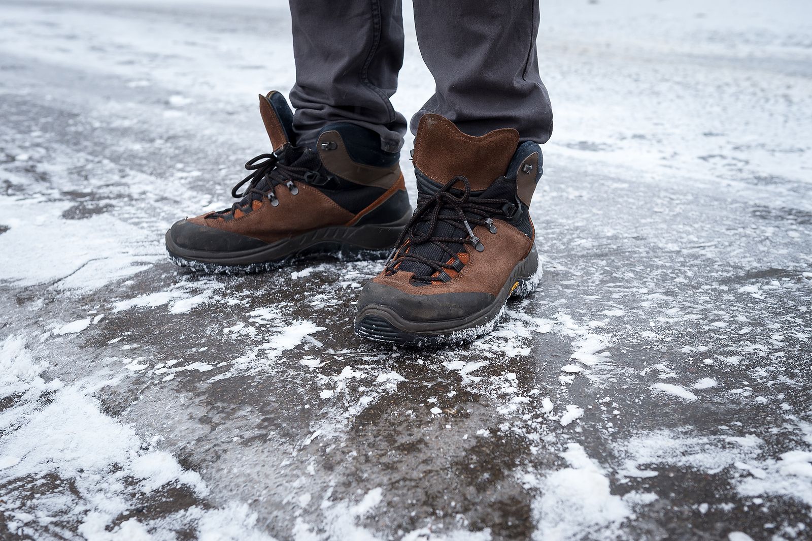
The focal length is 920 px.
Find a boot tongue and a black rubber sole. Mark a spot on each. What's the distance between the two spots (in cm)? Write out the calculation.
Boot tongue: pixel (461, 153), depth ≈ 95.1 cm
Black rubber sole: pixel (297, 248), depth ≈ 113.1 cm
Offset in the image plane ≈ 21.2 cm
Depth offset = 113.1 - 95.1 = 18.0 cm
Distance = sqrt(offset in the image plane^2 + depth offset^2) = sqrt(21.2^2 + 18.0^2) = 27.8 cm
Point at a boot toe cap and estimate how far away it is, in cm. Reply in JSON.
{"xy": [423, 303], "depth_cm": 90.3}
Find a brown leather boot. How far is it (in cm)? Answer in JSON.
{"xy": [300, 201], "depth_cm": 110.3}
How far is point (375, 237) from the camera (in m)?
1.156
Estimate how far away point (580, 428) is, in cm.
79.4
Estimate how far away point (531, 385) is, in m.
0.854
